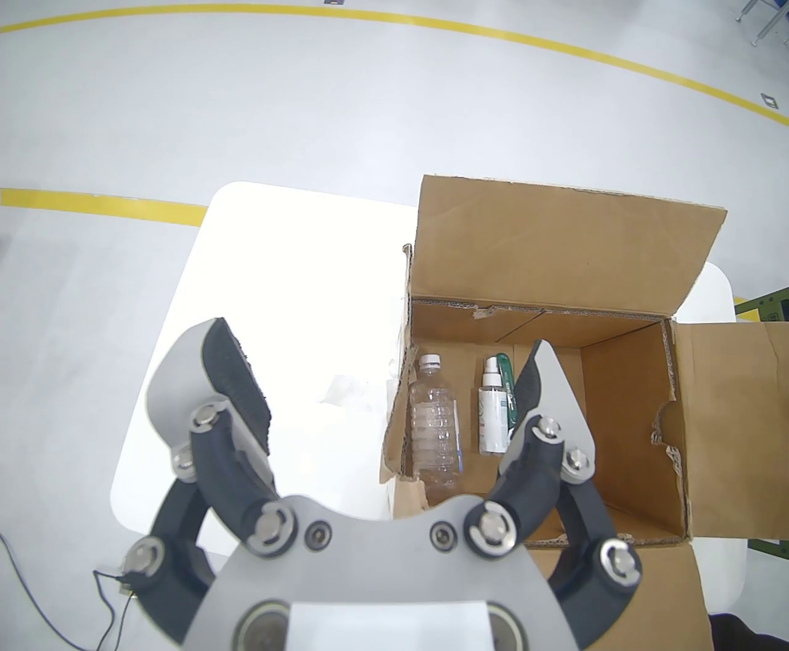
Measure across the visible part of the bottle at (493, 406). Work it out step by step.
Actual span ≈ 13.5 cm
Edges: (493, 356), (494, 454)
Span in the image = sqrt((494 - 493)^2 + (454 - 356)^2) = 98 px
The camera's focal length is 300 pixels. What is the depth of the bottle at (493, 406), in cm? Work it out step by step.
Distance from the camera = focal length * actual span / span in the image = 300 * 13.5 / 98 = 41.3 cm
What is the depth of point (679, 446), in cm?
29.8
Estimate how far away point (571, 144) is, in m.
1.338
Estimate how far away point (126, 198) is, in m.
1.211
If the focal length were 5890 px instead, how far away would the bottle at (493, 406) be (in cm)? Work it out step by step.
Distance from the camera = focal length * actual span / span in the image = 5890 * 13.5 / 98 = 811.4 cm
